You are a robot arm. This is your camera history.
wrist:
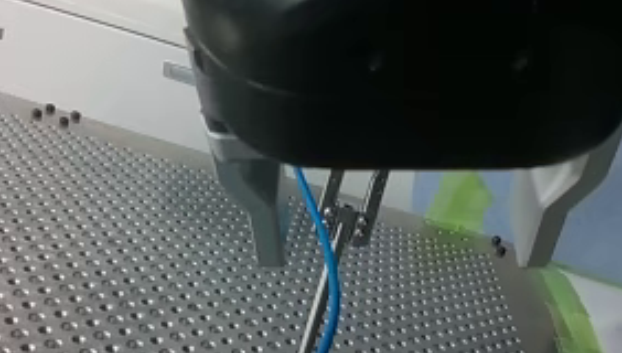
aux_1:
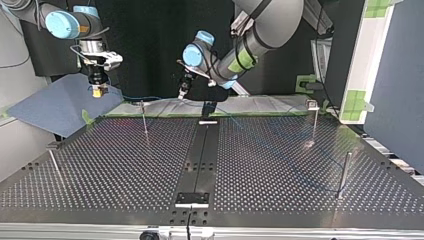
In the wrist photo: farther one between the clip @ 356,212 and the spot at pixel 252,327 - The spot at pixel 252,327.
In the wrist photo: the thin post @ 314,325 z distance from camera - 38.6cm.
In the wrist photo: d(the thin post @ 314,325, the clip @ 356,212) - 7.4cm.
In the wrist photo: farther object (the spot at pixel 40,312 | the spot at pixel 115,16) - The spot at pixel 115,16.
